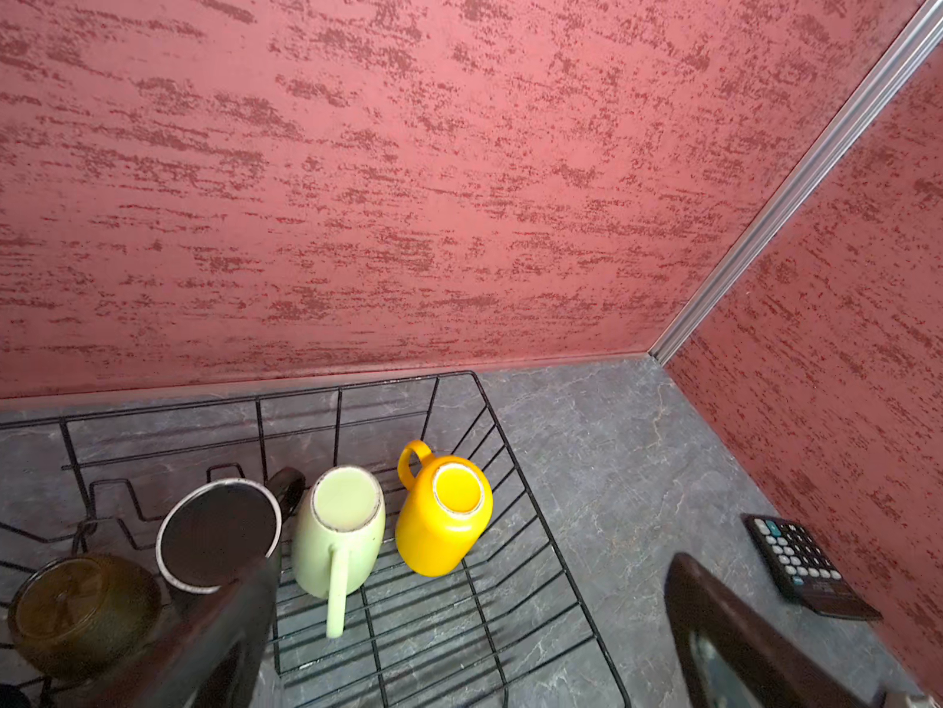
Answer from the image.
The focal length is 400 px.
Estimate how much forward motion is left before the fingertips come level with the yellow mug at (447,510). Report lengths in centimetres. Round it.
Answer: 20
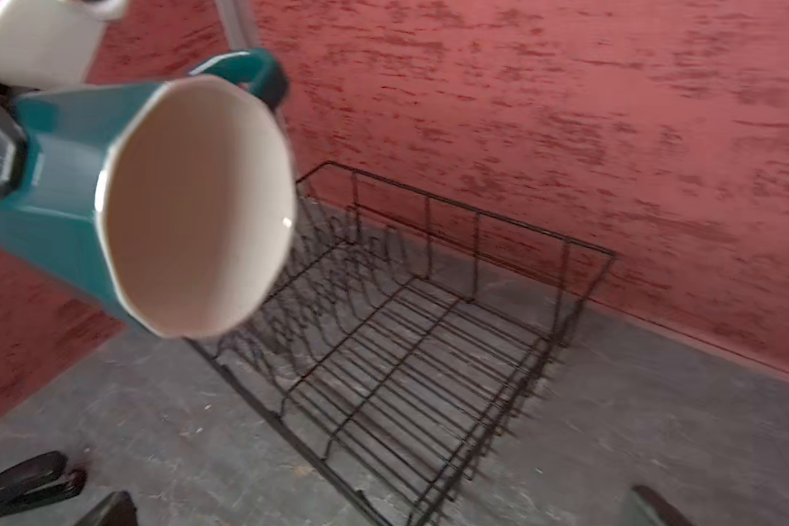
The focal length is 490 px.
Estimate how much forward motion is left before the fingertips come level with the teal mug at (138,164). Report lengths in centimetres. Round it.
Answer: 7
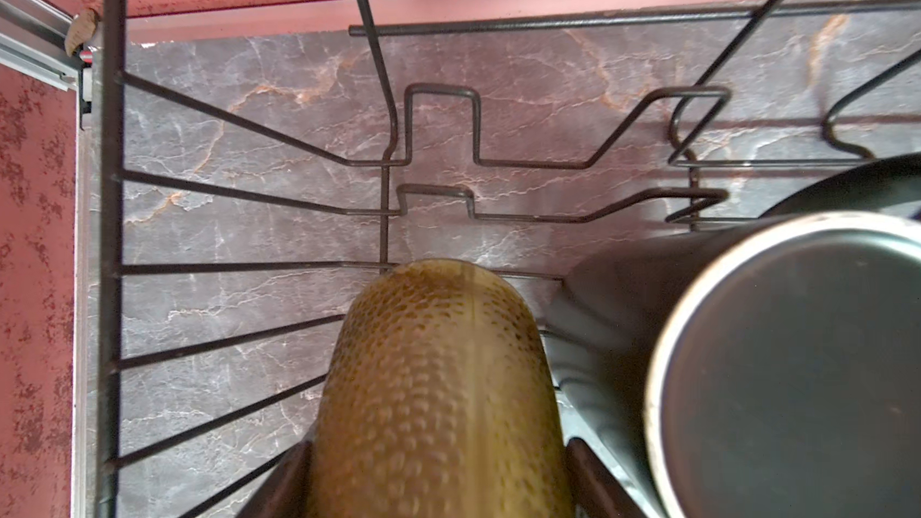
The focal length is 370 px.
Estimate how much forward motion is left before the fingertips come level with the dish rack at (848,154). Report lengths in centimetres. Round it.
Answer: 12
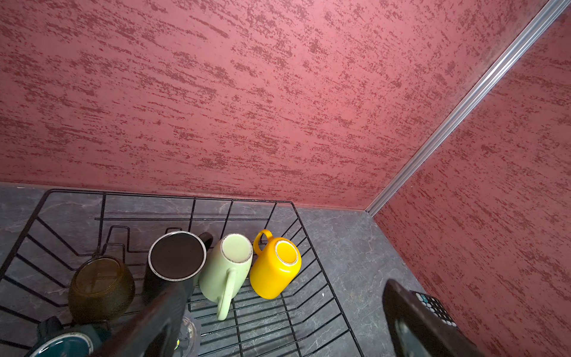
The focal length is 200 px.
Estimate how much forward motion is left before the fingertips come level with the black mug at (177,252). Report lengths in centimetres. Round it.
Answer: 16
